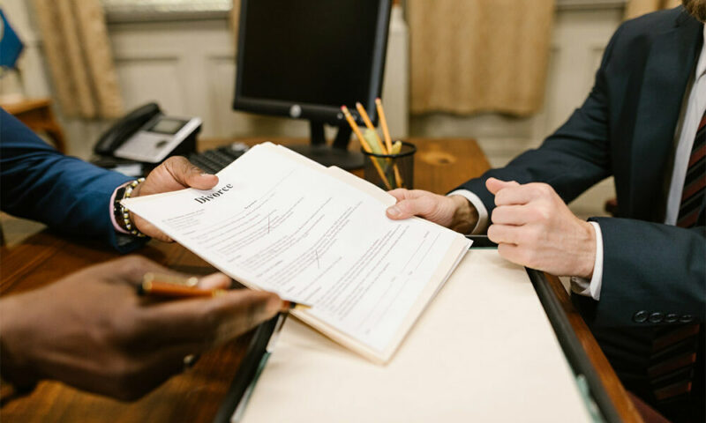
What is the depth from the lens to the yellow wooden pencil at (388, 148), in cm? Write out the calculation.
Edge pixels: (375, 99), (401, 187)
Real size across the line of sight ≈ 17.0 cm
Apparent size = √((401 - 375)² + (187 - 99)²) = 92 px
Focal length ≈ 440 px
Distance = focal length · real size / apparent size = 440 · 17.0 / 92 = 81.3 cm
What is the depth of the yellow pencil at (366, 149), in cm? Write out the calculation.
Edge pixels: (342, 105), (392, 189)
Real size across the line of sight ≈ 17.9 cm
Apparent size = √((392 - 342)² + (189 - 105)²) = 98 px
Distance = focal length · real size / apparent size = 440 · 17.9 / 98 = 80.4 cm
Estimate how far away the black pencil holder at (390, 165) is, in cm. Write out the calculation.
Edge pixels: (363, 165), (414, 165)
Real size across the line of sight ≈ 9.2 cm
Apparent size = 414 - 363 = 51 px
Distance = focal length · real size / apparent size = 440 · 9.2 / 51 = 79.4 cm
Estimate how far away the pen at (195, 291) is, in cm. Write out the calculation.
Edge pixels: (139, 288), (310, 306)
Real size across the line of sight ≈ 12.7 cm
Apparent size = √((310 - 139)² + (306 - 288)²) = 172 px
Distance = focal length · real size / apparent size = 440 · 12.7 / 172 = 32.5 cm
